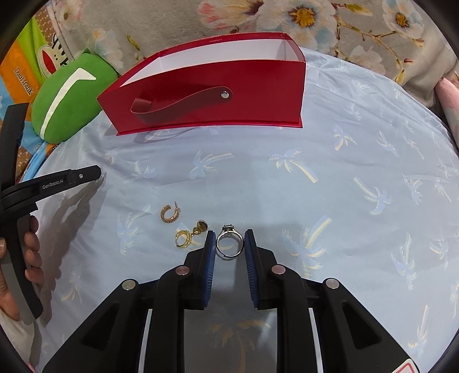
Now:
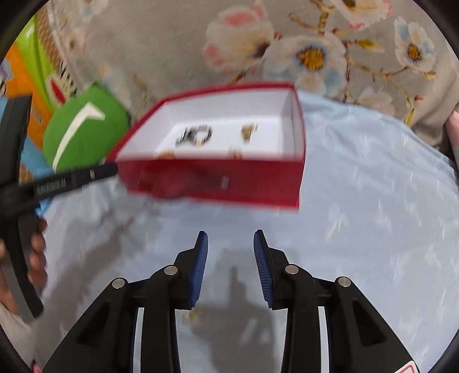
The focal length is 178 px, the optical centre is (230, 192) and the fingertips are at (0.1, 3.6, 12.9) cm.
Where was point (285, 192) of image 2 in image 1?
[286, 110]
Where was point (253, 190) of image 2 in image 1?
[254, 109]
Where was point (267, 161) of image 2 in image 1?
[268, 63]
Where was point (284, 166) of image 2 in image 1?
[285, 70]
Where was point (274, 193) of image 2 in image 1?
[276, 113]
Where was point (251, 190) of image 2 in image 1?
[252, 110]
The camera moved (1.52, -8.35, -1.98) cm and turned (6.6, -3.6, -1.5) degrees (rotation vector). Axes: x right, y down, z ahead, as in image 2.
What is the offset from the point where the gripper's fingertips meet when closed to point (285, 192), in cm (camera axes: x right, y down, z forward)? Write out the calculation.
Match in image 1: (286, 110)
Lens distortion: too large to triangulate
Estimated depth ≈ 21.7 cm
Right of the camera = (x - centre x) · depth / focal length = (285 - 230) · 21.7 / 178 = 6.7 cm
Down from the camera = (y - centre y) · depth / focal length = (192 - 192) · 21.7 / 178 = 0.0 cm
From the fingertips = (right, down, depth) - fingertips = (6.7, 0.0, 21.7) - (0.1, 3.6, 12.9) = (6.6, -3.6, 8.8) cm
Between the fingers? no
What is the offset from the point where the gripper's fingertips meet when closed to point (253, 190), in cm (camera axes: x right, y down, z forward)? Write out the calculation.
Match in image 1: (254, 109)
Lens distortion: too large to triangulate
Estimated depth ≈ 22.8 cm
Right of the camera = (x - centre x) · depth / focal length = (253 - 230) · 22.8 / 178 = 2.9 cm
Down from the camera = (y - centre y) · depth / focal length = (190 - 192) · 22.8 / 178 = -0.3 cm
From the fingertips = (right, down, depth) - fingertips = (2.9, -0.3, 22.8) - (0.1, 3.6, 12.9) = (2.8, -3.9, 9.9) cm
Between the fingers? no
